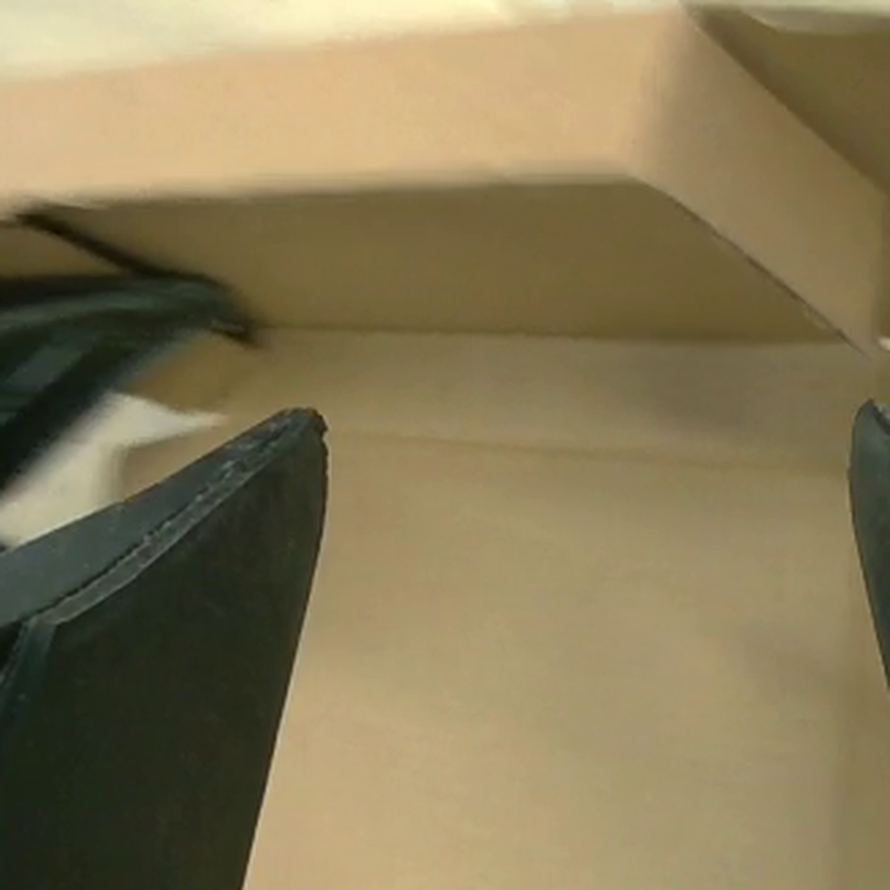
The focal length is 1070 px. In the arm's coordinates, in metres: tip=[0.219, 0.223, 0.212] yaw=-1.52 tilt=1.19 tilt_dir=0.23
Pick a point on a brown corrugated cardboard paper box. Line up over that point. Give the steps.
Brown corrugated cardboard paper box: pixel (530, 720)
Spot straight below the gripper: (767, 490)
Error right in the picture ≈ -0.059 m
Error up in the picture ≈ -0.050 m
Picture right, in the arm's axes = (cos(yaw), sin(yaw)) = (cos(-1.52), sin(-1.52)) = (0.051, -0.999)
Picture up, in the arm's axes = (-sin(yaw), cos(yaw)) = (0.999, 0.051)
Move = error right · picture right + error up · picture up = -0.059 · (0.051, -0.999) + (-0.050) · (0.999, 0.051) = (-0.053, 0.056) m
New position = tip + move = (0.219, 0.223) + (-0.053, 0.056) = (0.166, 0.279) m
Distance to move = √((-0.053)² + 0.056²) = 0.077 m
Already lined up (within 0.02 m)? 0.077 ≥ 0.02, so no
